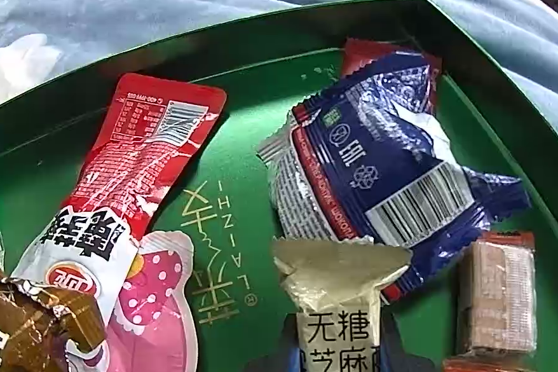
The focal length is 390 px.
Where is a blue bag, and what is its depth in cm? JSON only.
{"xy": [387, 167], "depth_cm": 11.9}
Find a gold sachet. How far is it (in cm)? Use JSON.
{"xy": [340, 307], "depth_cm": 10.1}
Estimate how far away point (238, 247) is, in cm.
14.4
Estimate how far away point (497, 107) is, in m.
0.17
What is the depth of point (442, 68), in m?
0.20
